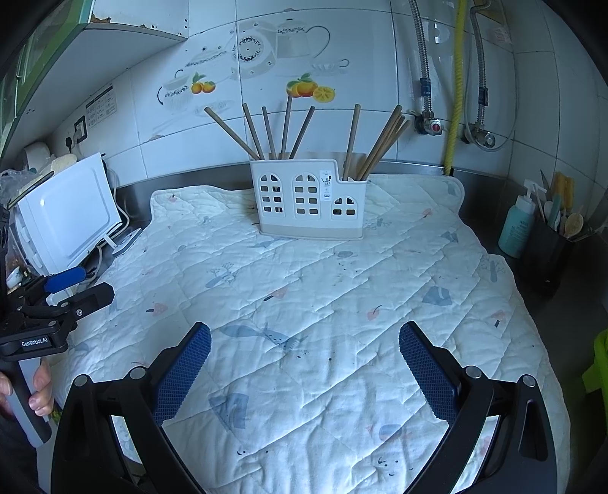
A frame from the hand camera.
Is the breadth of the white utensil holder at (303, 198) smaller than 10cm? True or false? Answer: False.
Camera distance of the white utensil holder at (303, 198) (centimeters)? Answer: ~37.8cm.
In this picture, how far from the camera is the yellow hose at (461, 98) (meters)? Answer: ~0.311m.
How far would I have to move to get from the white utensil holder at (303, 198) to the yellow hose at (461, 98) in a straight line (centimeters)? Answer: ~40.2cm.
